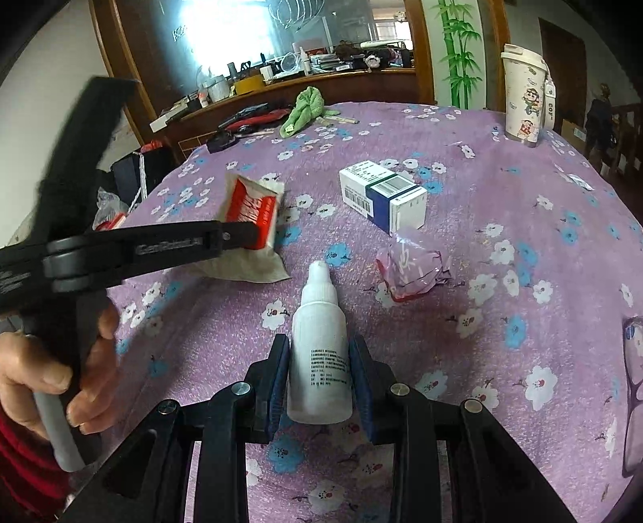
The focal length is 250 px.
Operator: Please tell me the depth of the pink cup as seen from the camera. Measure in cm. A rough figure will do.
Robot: not in this picture
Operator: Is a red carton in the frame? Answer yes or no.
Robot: no
